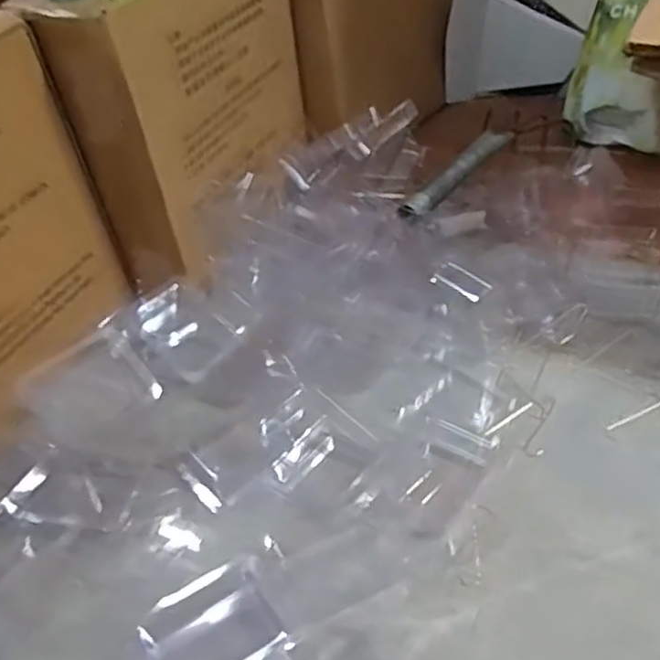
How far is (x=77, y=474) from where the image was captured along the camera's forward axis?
0.537m

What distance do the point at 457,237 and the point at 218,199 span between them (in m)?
0.233

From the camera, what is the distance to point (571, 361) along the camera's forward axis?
584 millimetres

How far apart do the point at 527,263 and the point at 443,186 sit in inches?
4.90

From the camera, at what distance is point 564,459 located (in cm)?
50.0

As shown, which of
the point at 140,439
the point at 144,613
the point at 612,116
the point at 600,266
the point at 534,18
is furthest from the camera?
the point at 534,18

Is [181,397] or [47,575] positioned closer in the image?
[47,575]

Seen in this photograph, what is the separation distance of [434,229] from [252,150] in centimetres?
21.4

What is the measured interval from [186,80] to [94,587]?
16.57 inches

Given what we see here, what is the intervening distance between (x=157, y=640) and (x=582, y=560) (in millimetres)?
269

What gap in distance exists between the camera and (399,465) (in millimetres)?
516

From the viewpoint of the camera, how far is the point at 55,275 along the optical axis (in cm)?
62.2

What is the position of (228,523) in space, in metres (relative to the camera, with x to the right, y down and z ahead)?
(-0.072, 0.138, 0.502)

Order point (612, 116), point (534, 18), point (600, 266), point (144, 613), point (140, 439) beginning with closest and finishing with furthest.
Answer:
point (144, 613), point (140, 439), point (600, 266), point (612, 116), point (534, 18)

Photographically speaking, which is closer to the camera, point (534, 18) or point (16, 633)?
point (16, 633)

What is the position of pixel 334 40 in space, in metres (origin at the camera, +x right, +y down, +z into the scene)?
(0.006, -0.309, 0.786)

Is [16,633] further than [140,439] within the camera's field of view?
No

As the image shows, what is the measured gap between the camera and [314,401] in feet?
1.835

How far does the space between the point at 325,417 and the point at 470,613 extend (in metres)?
0.187

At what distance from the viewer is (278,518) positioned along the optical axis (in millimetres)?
497

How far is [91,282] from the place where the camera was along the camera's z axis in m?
0.659

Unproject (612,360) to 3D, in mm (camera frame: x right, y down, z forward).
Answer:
(233, 26, 579)

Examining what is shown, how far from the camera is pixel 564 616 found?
415 millimetres
